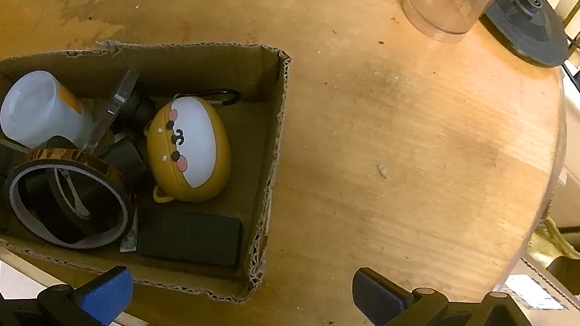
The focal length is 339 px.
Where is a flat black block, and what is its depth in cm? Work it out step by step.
Pixel: (189, 238)
Edge pixels: (138, 228), (241, 243)
Size in the image = √((241 - 138)² + (243 - 228)²) = 104 px
Real size ≈ 7.1 cm
Depth = focal length × real size / size in the image = 339 × 7.1 / 104 = 23.1 cm
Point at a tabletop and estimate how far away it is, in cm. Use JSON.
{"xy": [406, 146], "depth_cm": 23.7}
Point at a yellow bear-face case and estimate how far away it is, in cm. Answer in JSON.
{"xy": [189, 155], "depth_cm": 19.8}
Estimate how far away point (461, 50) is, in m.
0.251
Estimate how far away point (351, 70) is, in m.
0.253
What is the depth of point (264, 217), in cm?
15.5
